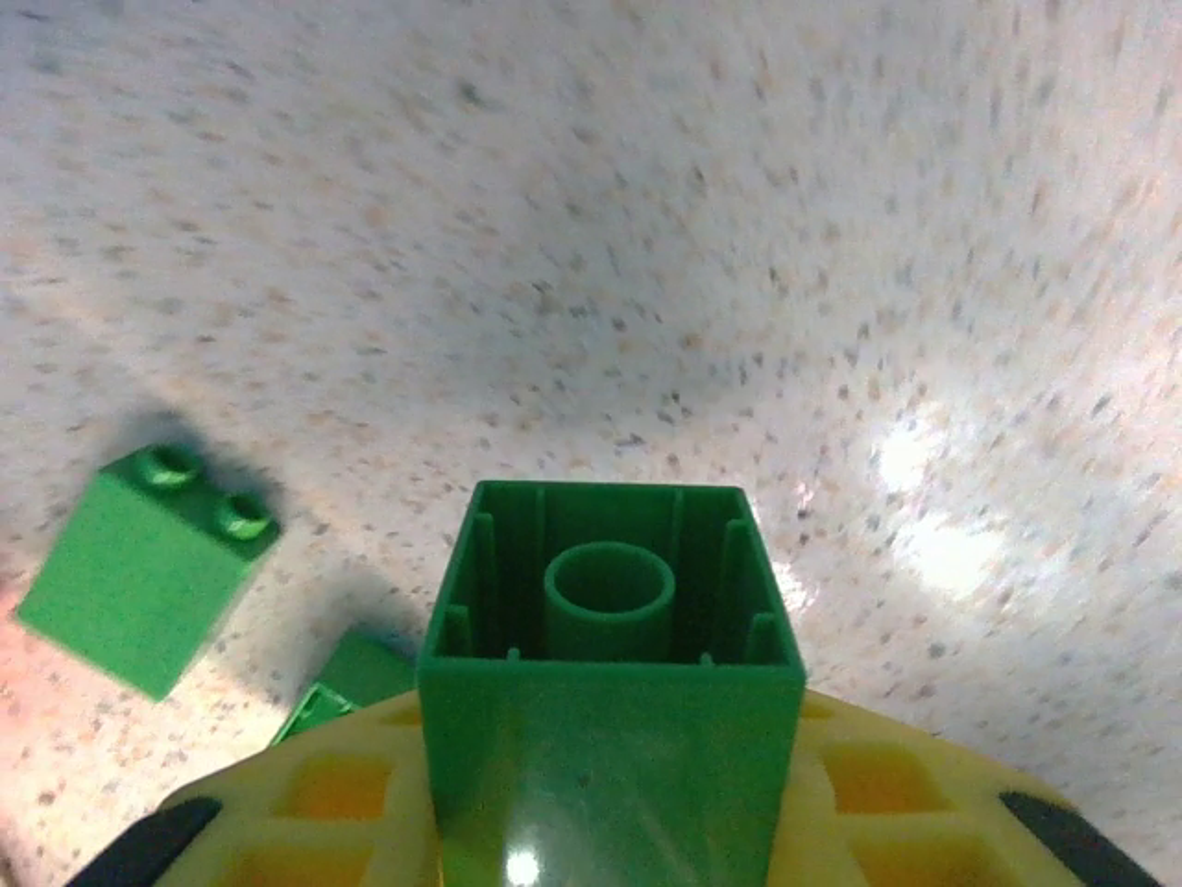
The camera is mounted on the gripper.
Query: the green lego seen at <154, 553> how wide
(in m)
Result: around 0.031 metres
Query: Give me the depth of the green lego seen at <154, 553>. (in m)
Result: around 0.131 metres
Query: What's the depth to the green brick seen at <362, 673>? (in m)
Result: around 0.140 metres
